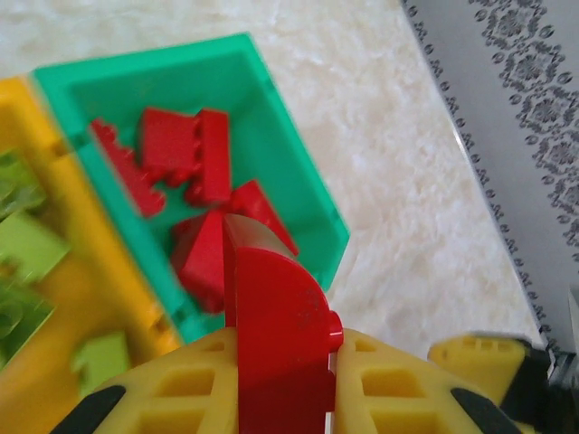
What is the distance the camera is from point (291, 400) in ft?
0.233

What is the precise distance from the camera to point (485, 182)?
1.776 feet

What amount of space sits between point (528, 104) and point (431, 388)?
0.525 metres

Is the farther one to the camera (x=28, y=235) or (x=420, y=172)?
(x=420, y=172)

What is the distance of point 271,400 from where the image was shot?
0.231ft

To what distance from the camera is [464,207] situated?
0.441 meters

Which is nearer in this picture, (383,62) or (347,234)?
(347,234)

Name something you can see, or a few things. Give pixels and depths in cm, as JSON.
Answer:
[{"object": "yellow bin", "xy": [77, 303], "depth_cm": 20.6}, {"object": "red legos", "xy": [181, 149], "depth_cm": 22.5}, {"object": "green bin", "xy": [298, 158], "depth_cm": 21.9}]

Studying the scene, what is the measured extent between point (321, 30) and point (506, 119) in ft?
0.986

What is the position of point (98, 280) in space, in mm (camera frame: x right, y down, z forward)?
(-109, 36, 207)

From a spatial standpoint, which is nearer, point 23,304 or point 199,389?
point 199,389

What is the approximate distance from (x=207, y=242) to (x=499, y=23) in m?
0.483

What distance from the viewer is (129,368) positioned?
192 millimetres

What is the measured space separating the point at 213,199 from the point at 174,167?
31mm

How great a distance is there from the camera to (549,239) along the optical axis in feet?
1.650

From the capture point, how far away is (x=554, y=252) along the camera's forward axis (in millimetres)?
506

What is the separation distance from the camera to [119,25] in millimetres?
253

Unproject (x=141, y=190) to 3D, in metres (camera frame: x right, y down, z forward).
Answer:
(-0.083, -0.017, 0.208)
